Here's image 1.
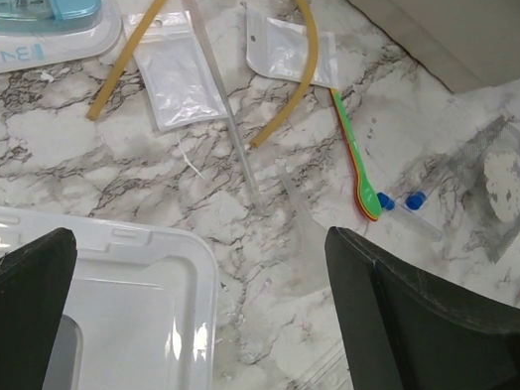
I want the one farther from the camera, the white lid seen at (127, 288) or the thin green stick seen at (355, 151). the thin green stick
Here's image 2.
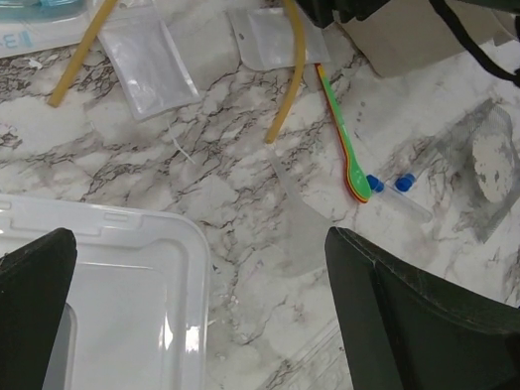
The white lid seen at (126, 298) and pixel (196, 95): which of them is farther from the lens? pixel (196, 95)
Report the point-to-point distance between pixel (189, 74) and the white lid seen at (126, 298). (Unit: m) about 0.180 meters
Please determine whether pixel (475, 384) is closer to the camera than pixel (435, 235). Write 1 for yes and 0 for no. 1
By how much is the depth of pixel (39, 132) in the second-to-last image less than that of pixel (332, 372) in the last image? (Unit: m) 0.085 meters
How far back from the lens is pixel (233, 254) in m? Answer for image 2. about 0.336 meters
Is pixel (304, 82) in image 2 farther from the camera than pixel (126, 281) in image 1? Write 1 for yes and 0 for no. 1
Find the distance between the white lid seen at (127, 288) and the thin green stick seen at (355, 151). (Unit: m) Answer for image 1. about 0.238 meters
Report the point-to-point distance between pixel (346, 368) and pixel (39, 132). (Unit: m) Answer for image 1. about 0.299 meters
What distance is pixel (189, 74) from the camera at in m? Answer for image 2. about 0.343 meters
